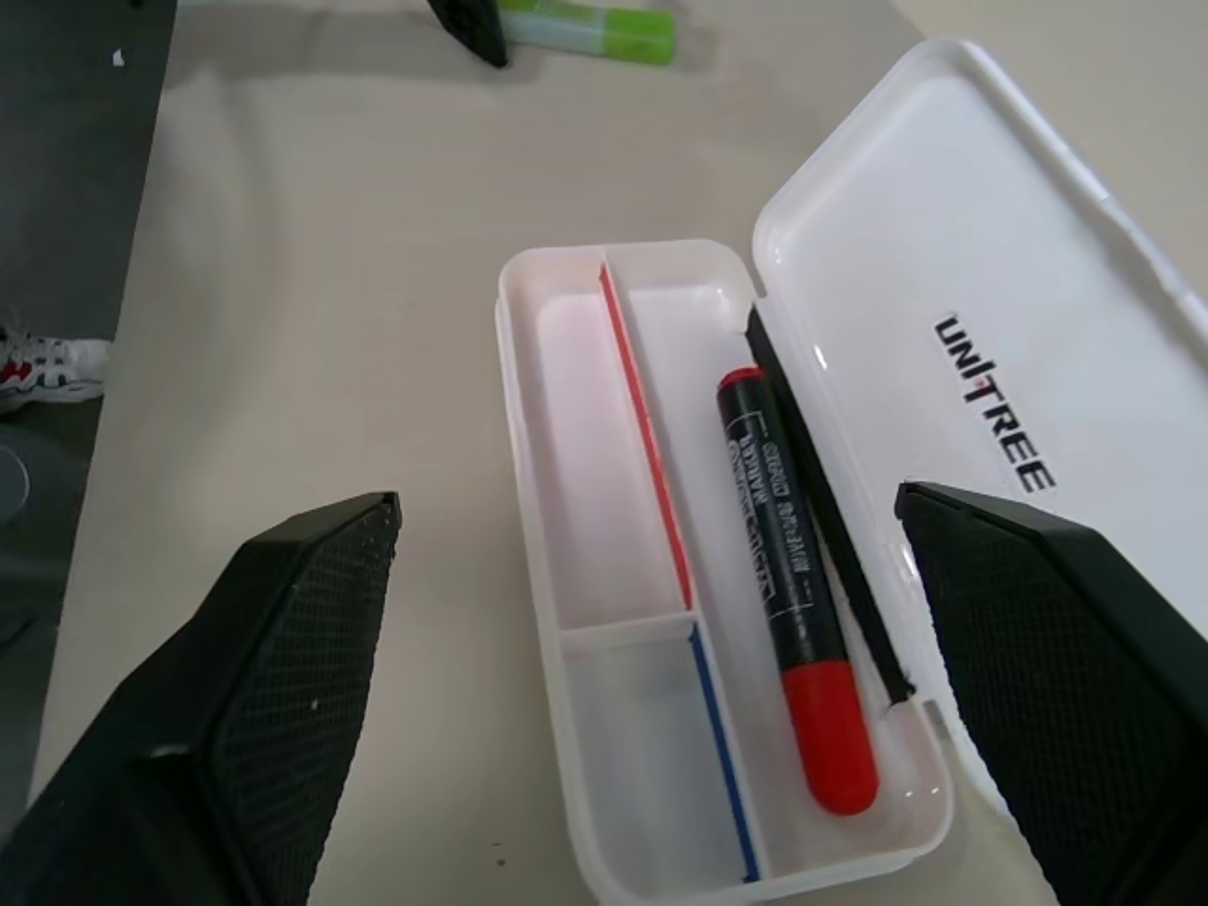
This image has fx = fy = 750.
Test: the red marker width greater than 4 centimetres?
Answer:
No.
How long do you think the red marker is?
Answer:
~12.3 centimetres.
